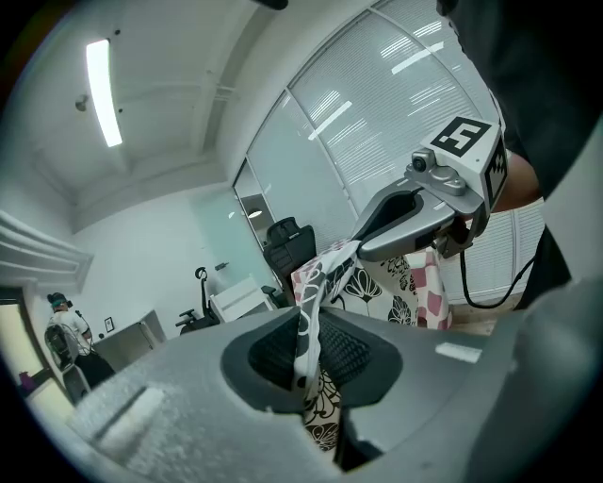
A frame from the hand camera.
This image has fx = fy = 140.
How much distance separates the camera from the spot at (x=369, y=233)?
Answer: 14.9 centimeters
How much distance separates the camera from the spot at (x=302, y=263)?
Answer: 125.4 centimeters
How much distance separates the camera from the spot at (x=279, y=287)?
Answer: 272.6 centimeters
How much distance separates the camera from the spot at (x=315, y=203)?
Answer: 139.3 centimeters
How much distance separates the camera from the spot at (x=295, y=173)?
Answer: 141.5 centimeters
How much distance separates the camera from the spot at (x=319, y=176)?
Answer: 124.4 centimeters
